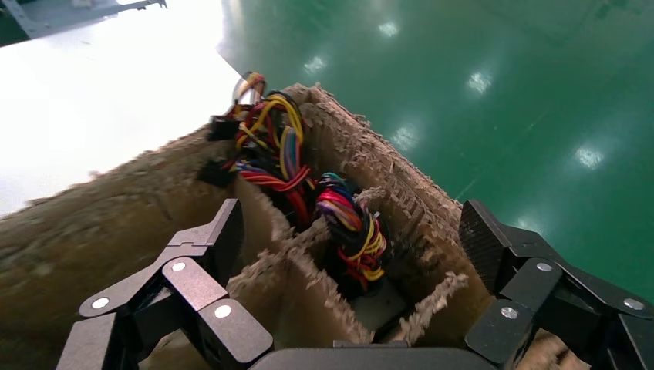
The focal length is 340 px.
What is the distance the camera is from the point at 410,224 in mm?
237

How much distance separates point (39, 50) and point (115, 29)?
0.477 feet

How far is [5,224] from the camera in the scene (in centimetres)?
18.5

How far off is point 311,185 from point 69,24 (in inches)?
59.42

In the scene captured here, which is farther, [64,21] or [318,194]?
[64,21]

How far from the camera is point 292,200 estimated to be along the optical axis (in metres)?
0.25

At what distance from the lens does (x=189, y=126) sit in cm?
56.8

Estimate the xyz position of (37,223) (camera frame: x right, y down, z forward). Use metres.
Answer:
(-0.170, 0.020, 0.194)

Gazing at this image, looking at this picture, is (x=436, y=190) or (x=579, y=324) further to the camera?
(x=436, y=190)

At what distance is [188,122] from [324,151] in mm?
376

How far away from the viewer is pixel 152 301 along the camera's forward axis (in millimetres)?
91

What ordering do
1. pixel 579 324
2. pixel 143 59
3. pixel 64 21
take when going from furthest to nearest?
pixel 64 21
pixel 143 59
pixel 579 324

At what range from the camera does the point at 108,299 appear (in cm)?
8.8

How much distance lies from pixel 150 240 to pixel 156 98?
1.435 ft

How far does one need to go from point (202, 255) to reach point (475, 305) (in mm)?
193

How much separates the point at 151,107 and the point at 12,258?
0.46 m

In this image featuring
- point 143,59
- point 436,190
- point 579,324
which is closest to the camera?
point 579,324

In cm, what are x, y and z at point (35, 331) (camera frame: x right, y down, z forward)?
(-20.2, 9.8, 22.9)

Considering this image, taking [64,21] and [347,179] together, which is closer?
[347,179]

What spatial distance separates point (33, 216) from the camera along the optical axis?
0.19 m

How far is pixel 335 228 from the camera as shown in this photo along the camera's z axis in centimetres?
21.9

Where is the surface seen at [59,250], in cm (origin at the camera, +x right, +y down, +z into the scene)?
(-16.9, 3.8, 20.9)

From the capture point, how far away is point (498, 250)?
11.3 centimetres
